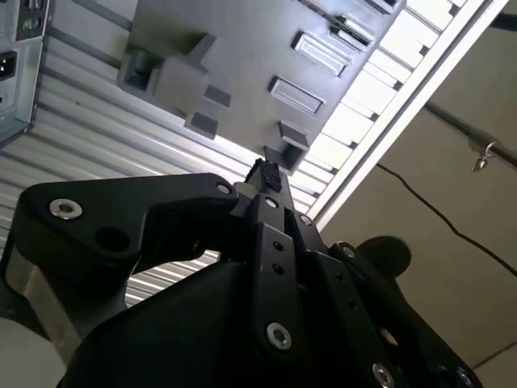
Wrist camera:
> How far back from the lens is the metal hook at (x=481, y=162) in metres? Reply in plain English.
The camera sees the metal hook at (x=481, y=162) at a depth of 0.492 metres.
